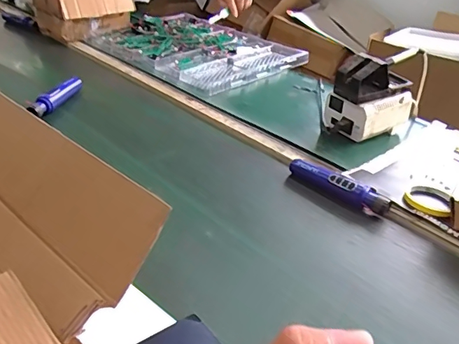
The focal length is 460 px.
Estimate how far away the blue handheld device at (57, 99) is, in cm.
107.0
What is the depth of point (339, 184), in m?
0.785
